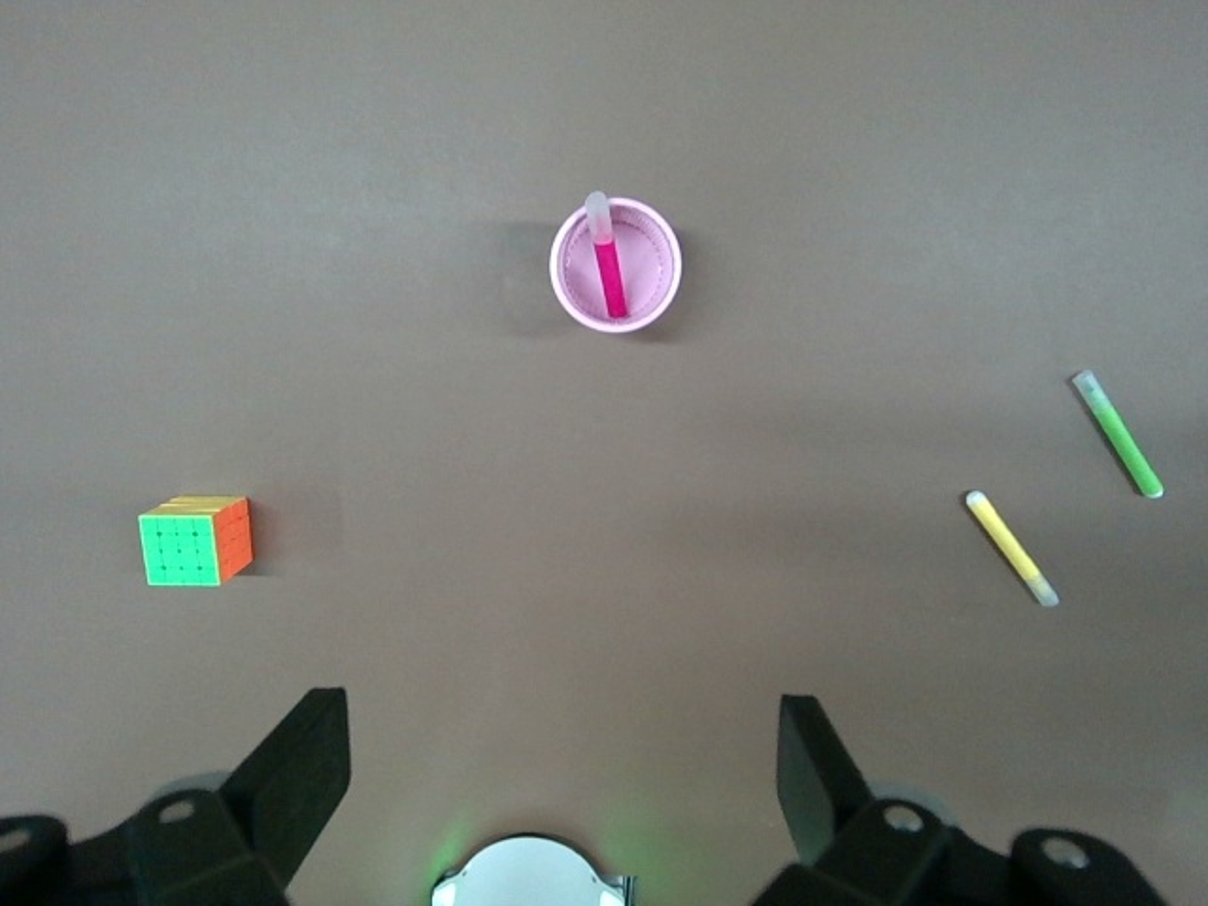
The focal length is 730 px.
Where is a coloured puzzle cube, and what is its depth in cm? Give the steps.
Position in the image: (195, 536)
Edges: (196, 497), (196, 584)
Apparent size = 584 - 497 = 87 px
Actual size ≈ 7.2 cm
Depth = focal length * actual size / apparent size = 730 * 7.2 / 87 = 60.4 cm
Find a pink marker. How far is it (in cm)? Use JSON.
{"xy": [597, 202], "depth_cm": 48.1}
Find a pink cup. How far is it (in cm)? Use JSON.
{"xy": [638, 253], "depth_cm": 58.0}
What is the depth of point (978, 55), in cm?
56.1
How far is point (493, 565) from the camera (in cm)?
64.9
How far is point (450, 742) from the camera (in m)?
0.687
